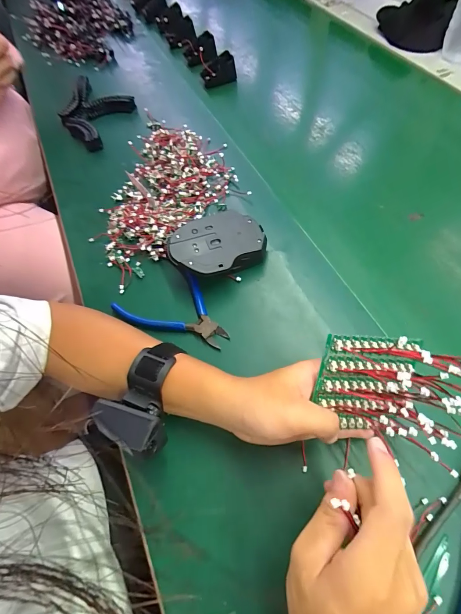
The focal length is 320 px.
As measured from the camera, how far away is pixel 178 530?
318 millimetres

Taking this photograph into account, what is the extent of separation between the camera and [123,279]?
1.404ft

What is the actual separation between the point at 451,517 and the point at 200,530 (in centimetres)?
22.1

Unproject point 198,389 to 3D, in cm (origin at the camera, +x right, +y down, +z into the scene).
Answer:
(-2.7, 7.0, 27.6)

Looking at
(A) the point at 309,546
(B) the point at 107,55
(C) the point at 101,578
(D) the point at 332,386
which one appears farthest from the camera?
(B) the point at 107,55

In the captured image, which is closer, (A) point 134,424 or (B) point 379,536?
(B) point 379,536

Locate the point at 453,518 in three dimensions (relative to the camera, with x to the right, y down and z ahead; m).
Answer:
(0.182, 0.173, 0.257)

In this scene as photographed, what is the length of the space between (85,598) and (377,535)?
370 millimetres

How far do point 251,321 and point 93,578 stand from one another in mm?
349

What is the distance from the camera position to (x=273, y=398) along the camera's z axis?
25.0 centimetres

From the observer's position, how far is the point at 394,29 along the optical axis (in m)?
0.681

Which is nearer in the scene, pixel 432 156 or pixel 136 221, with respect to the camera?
pixel 136 221

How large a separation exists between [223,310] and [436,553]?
289 mm

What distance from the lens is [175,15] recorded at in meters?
0.776

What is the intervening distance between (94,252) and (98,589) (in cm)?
40.7

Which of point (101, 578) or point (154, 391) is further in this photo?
point (101, 578)

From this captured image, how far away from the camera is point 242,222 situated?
0.395 m

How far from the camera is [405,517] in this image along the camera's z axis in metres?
0.170

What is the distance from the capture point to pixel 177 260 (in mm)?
368

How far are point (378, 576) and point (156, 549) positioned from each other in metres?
0.227

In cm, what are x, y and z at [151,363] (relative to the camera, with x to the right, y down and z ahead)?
(-6.9, 5.0, 28.9)

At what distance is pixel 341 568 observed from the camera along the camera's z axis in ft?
0.564

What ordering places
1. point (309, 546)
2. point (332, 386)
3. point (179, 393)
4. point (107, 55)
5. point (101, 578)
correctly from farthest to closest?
point (107, 55) > point (101, 578) > point (179, 393) > point (332, 386) > point (309, 546)
